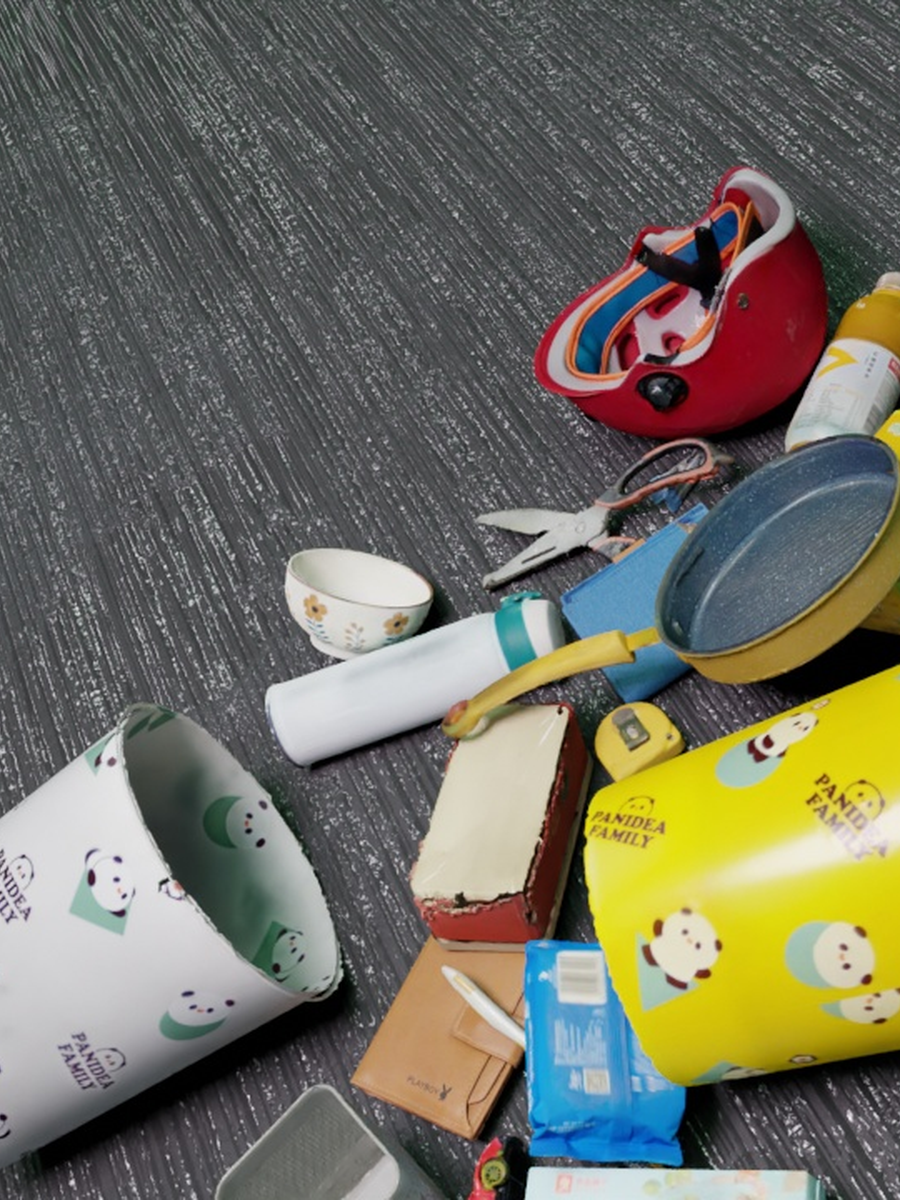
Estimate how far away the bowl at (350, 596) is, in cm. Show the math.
Edge pixels: (284, 595), (433, 595)
Actual size across the line of sight ≈ 11.7 cm
Size in pixels = 433 − 284 = 149 px
Focal length ≈ 1530 px
Distance = focal length × actual size / size in pixels = 1530 × 11.7 / 149 = 120.1 cm
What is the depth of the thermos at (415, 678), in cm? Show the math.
Edge pixels: (273, 734), (562, 625)
Actual size across the line of sight ≈ 23.2 cm
Size in pixels = √((562 − 273)² + (734 − 625)²) = 309 px
Distance = focal length × actual size / size in pixels = 1530 × 23.2 / 309 = 114.9 cm
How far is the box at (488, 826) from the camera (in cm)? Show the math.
Edge pixels: (530, 704), (473, 948)
Actual size across the line of sight ≈ 16.9 cm
Size in pixels = √((530 − 473)² + (948 − 704)²) = 251 px
Distance = focal length × actual size / size in pixels = 1530 × 16.9 / 251 = 103.0 cm
